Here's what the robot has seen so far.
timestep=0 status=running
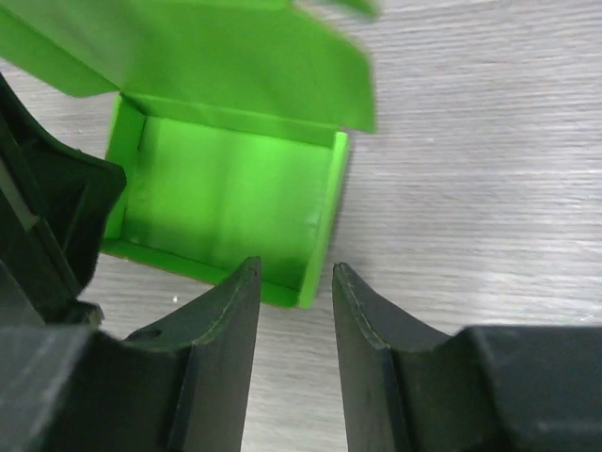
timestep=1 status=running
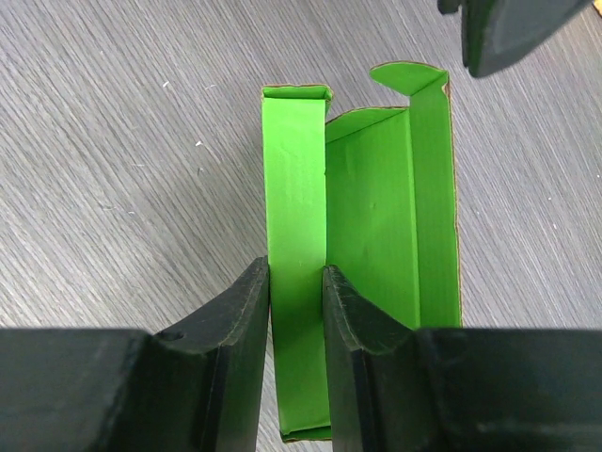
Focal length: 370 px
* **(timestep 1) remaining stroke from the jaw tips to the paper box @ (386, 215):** 3 cm
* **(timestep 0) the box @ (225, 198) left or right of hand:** left
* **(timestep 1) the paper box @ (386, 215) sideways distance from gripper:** right 4 cm
